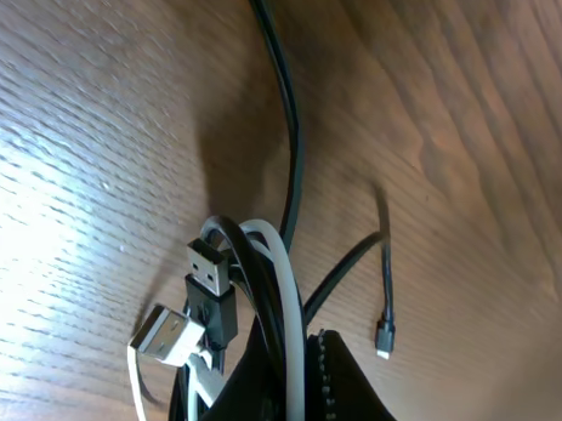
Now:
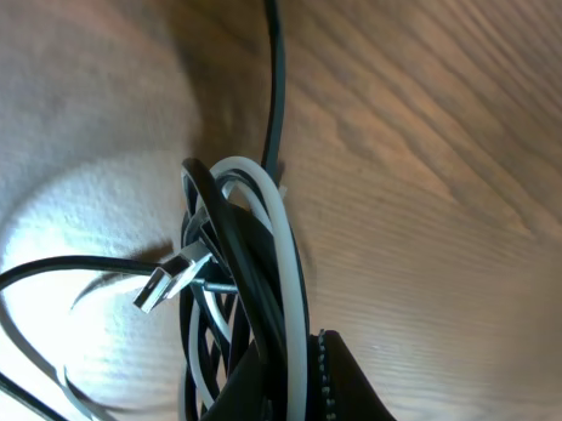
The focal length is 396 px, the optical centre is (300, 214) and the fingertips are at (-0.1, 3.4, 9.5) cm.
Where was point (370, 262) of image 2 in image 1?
[403, 294]
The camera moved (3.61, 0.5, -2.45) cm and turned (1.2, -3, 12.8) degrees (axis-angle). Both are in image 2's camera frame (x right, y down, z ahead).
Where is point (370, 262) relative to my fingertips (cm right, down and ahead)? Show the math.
In image 1: (403, 294)
Lens distortion: small
Without the rotation = (403, 294) rotated by (-1.2, 3, -12.8) degrees = (442, 276)
Disparity in x = 442 − 370 = 72 px
Pixels from centre = 442 − 300 = 142 px
Depth = (focal length × move right − pixels from centre × move ahead) / disparity = (396 × 3.61 − 142 × (-2.45)) / 72 = (1429.56 − (-347.9)) / 72 = 1777.46 / 72 = 24.7 cm
Right of the camera = (x − centre x) × depth / focal length = (370 − 300) × 24.7 / 396 = 4.4 cm
Down from the camera = (y − centre y) × depth / focal length = (262 − 214) × 24.7 / 396 = 3.0 cm
From the fingertips = (right, down, depth) − fingertips = (4.4, 3.0, 24.7) − (-0.1, 3.4, 9.5) = (4.5, -0.4, 15.2) cm
Is that point where the fingertips would close? no
